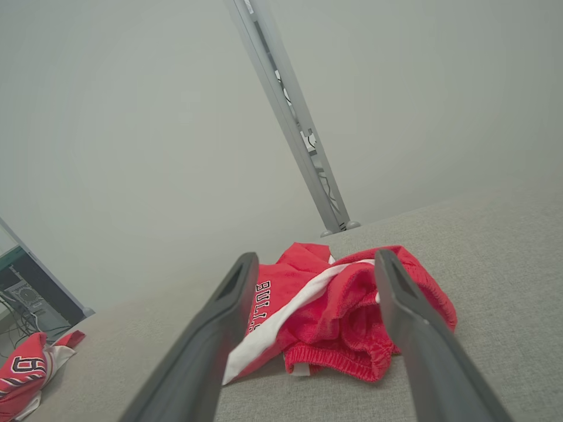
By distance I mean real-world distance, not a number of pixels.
Give me the direct distance from the spot at pixel (502, 69) to the spot at pixel (226, 247). Tell me briefly. They're about 75.8 cm apart.
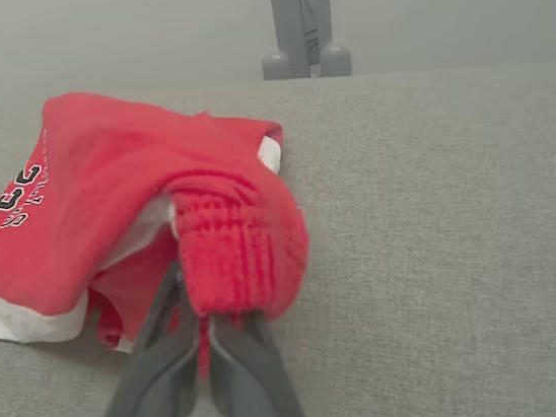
Give me the direct distance from the spot at pixel (490, 397) to the spot at pixel (423, 232). Tell me briefly. They're about 8.4 cm apart.
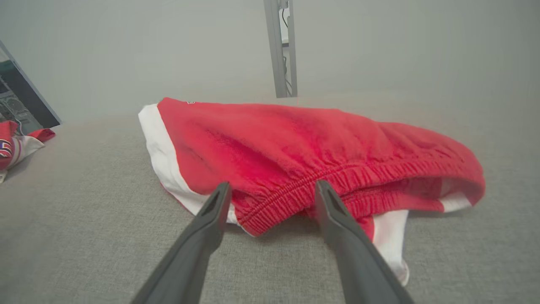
Give me the direct distance from the spot at pixel (137, 50) to the spot at pixel (386, 24). Tell me briefly. They're about 70.1 cm apart.
